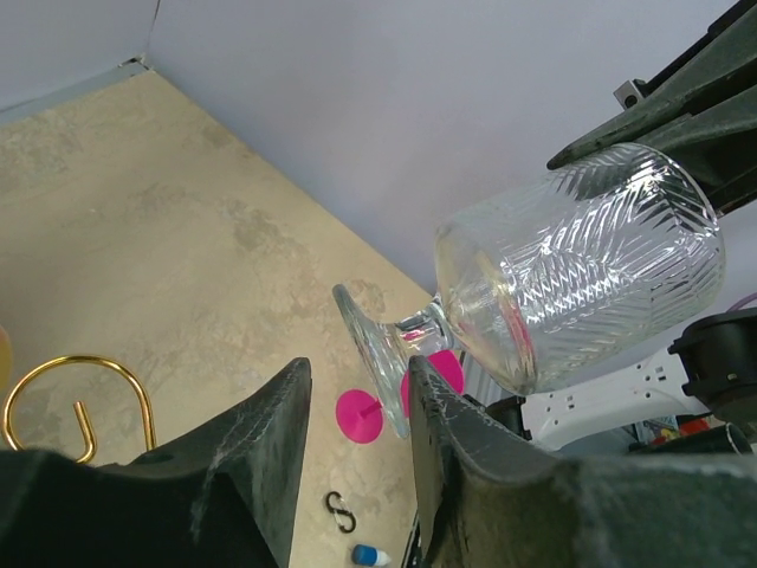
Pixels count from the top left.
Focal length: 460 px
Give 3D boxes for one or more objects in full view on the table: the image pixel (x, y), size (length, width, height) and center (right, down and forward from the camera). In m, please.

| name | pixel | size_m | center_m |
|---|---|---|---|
| pink round object | [360, 417] | [0.070, 0.067, 0.033] | [-0.017, 0.175, 0.620] |

